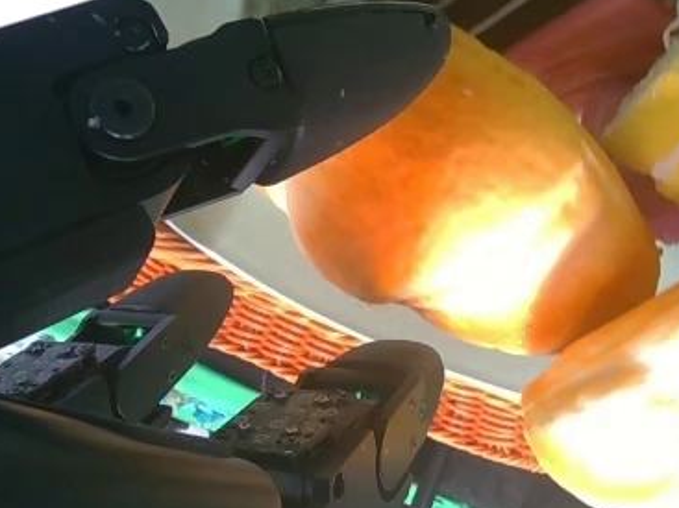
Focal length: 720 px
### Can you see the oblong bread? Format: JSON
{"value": true}

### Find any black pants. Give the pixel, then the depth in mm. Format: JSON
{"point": null, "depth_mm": null}

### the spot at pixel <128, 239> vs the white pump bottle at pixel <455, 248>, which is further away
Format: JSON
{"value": null}

